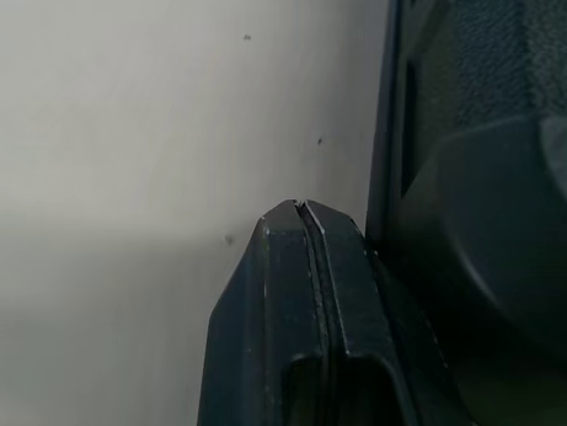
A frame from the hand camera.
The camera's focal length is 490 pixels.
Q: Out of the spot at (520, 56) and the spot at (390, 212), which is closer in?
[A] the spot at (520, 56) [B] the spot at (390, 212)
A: A
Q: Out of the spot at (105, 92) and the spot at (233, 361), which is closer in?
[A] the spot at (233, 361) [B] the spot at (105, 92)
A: A
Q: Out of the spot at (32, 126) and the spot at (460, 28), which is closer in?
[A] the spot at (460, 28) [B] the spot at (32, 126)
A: A
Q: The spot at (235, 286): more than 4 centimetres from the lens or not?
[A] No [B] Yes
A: B
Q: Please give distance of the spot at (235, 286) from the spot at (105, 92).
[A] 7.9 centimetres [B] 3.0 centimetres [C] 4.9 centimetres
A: A
